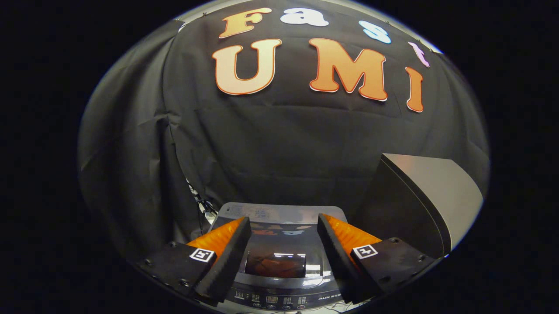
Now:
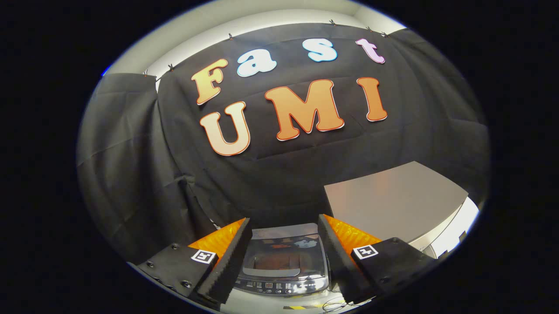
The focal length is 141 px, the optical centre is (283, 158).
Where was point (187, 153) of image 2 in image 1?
[183, 88]
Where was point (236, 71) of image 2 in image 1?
[279, 17]
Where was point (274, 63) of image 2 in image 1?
[326, 22]
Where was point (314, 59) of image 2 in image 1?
[368, 35]
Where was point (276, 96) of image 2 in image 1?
[322, 45]
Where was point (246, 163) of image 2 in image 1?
[256, 109]
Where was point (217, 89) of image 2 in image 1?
[250, 27]
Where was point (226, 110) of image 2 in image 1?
[253, 45]
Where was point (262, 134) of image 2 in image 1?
[291, 77]
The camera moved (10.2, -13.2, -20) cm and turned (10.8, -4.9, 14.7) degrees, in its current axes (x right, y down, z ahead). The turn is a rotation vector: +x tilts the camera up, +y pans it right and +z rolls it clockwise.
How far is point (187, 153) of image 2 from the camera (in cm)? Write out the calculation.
Same point in image 1: (183, 88)
Lens distortion: too large to triangulate
Depth ≈ 77.5 cm
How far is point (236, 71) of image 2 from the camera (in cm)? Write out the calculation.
Same point in image 1: (279, 17)
Lens distortion: too large to triangulate
Depth ≈ 63.6 cm
